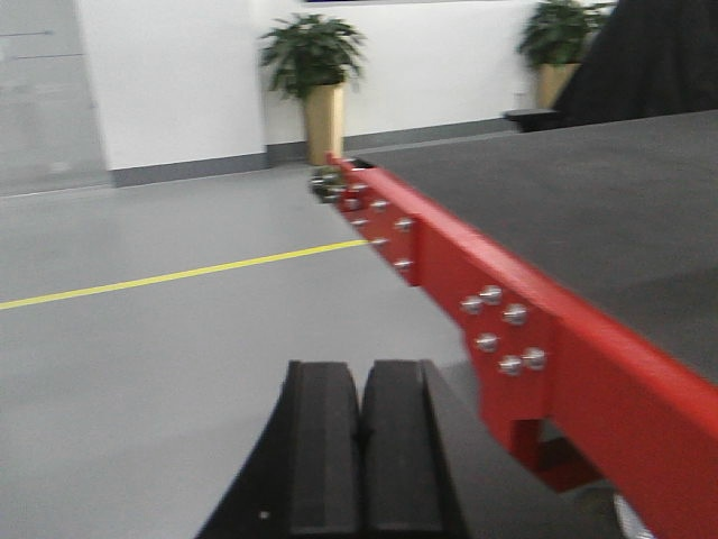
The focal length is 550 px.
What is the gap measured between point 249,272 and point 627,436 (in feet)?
6.726

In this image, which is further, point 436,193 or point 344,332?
point 344,332

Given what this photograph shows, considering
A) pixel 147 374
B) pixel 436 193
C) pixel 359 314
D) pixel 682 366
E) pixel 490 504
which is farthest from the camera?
pixel 359 314

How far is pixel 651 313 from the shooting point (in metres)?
0.420

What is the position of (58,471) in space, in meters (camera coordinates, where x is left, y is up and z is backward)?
(0.711, -0.520, -1.348)

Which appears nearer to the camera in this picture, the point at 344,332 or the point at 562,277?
the point at 562,277

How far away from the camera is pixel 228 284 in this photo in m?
2.208

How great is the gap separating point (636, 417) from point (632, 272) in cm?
18.6

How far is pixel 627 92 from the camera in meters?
1.713

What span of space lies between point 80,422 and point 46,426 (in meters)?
0.087

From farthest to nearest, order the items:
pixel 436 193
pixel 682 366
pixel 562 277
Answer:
1. pixel 436 193
2. pixel 562 277
3. pixel 682 366

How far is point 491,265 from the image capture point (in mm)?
502

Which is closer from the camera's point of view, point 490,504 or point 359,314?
point 490,504

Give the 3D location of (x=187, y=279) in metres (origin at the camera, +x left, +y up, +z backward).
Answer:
(0.688, -0.108, -2.273)

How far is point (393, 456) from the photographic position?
100mm

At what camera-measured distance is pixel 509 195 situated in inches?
28.63

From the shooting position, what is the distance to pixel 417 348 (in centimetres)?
175.3

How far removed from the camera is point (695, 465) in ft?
0.976

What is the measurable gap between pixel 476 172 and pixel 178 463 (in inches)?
40.19

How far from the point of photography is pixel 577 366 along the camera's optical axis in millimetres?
394

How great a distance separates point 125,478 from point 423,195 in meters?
1.048

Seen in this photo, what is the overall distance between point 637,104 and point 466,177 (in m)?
1.173

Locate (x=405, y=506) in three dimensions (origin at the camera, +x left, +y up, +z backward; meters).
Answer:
(-0.008, -0.041, -0.090)
